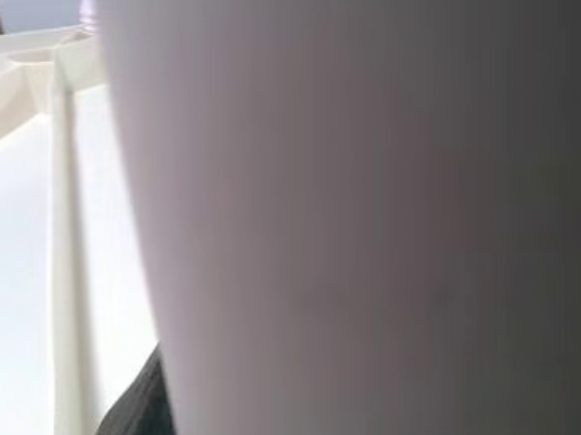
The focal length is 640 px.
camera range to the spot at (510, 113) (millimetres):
44
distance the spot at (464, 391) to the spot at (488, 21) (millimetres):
30
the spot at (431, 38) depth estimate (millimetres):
44
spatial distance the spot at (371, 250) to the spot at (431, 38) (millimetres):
16
